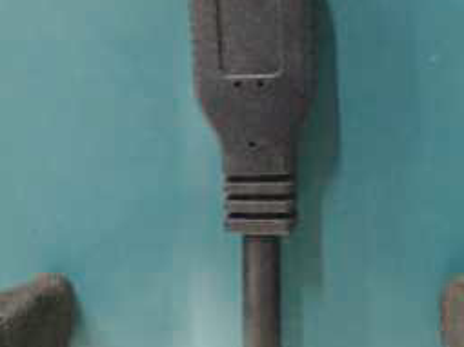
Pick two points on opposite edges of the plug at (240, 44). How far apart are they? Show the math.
Real size ~ 1.5 cm
Opposite edges: (193, 48), (311, 40)
Size in pixels = sqrt((311 - 193)**2 + (48 - 40)**2) = 118 px
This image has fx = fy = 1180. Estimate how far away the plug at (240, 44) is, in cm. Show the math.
Depth = focal length * real size / size in pixels = 1180 * 1.5 / 118 = 15.0 cm
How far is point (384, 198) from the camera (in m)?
0.16
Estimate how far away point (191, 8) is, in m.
0.15
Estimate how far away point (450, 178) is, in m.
0.16
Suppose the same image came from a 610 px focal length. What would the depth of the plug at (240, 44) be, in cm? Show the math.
Depth = focal length * real size / size in pixels = 610 * 1.5 / 118 = 7.8 cm
